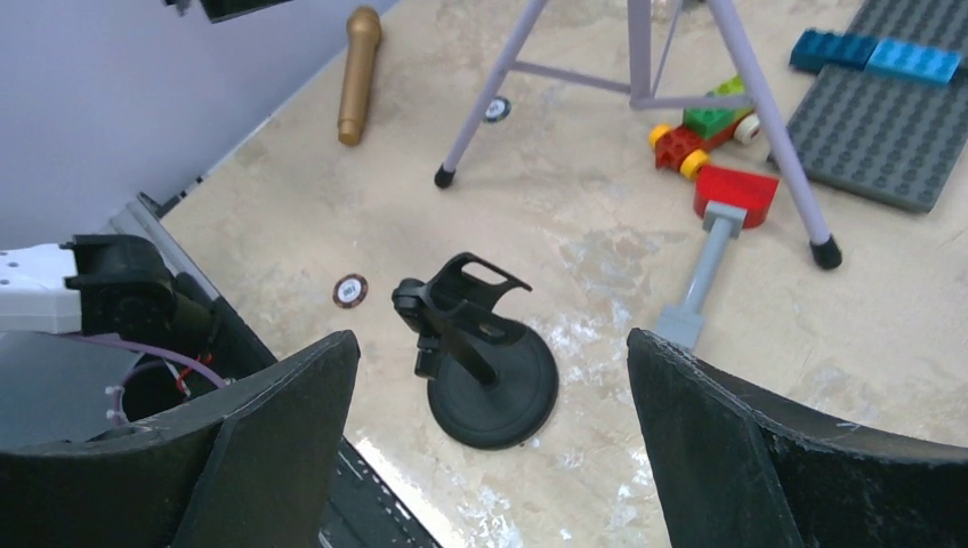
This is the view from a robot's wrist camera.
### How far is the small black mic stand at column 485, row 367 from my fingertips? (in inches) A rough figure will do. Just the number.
10

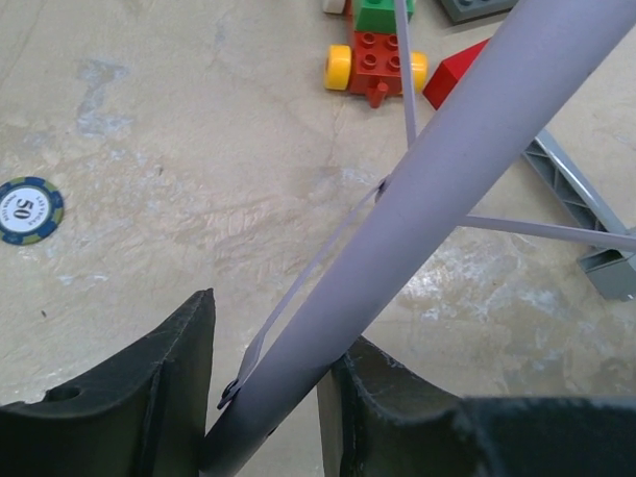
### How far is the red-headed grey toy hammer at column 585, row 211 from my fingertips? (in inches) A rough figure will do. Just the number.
9

